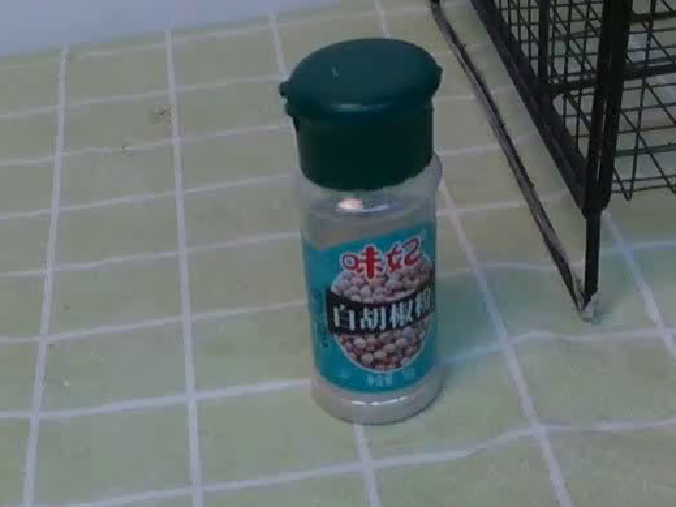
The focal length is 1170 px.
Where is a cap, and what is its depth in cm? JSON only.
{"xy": [361, 85], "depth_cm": 28.0}
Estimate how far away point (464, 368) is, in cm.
35.1
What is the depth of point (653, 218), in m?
0.395
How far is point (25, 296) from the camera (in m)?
0.407
